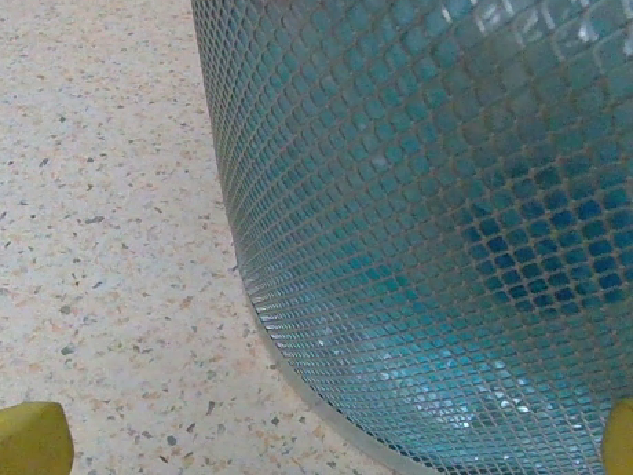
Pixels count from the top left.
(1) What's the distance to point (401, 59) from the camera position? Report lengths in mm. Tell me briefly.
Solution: Maybe 76 millimetres.
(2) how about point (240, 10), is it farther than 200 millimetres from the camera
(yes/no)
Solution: No
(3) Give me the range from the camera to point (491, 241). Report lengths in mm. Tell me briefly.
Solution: It's about 88 millimetres away.
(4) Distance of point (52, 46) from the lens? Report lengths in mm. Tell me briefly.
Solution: I'd estimate 311 millimetres.
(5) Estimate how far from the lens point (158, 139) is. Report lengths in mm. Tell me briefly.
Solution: Somewhere near 263 millimetres.
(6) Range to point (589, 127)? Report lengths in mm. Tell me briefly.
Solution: 68 millimetres or so.
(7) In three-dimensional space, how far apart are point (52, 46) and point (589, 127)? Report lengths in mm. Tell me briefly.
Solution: I get 322 millimetres.
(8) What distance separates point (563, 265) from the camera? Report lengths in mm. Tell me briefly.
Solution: Somewhere near 85 millimetres.
